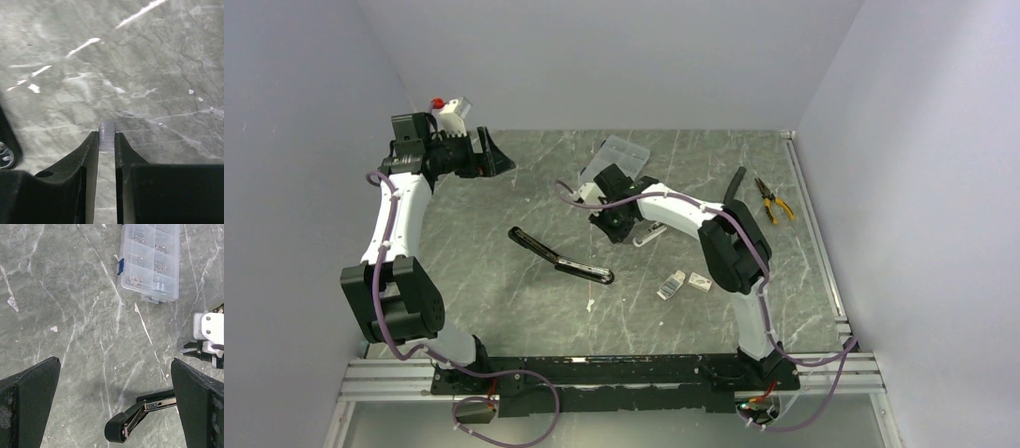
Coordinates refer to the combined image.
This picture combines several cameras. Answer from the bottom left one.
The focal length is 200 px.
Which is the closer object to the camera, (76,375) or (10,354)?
(10,354)

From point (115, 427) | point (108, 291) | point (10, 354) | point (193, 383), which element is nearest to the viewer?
point (193, 383)

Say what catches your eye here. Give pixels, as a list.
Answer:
- clear compartment case (152, 259)

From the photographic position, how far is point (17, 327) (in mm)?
342

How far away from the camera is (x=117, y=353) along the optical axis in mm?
405

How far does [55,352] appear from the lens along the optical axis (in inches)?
14.18

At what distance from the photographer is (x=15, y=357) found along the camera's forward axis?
33.4cm

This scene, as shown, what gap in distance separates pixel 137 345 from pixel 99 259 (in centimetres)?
19.6

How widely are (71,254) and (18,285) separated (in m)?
0.12

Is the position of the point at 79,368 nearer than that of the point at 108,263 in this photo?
Yes

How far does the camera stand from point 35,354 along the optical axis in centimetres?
34.7

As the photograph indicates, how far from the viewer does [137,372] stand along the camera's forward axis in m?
0.42

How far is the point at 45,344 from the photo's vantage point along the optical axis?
355 mm

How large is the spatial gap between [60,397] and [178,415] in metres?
0.26

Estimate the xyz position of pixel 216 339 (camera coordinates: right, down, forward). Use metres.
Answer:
(0.149, 0.005, 0.277)

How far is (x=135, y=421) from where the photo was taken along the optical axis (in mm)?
311

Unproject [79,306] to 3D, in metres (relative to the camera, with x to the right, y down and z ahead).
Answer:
(-0.061, -0.056, 0.389)

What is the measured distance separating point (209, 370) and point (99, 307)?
0.32m
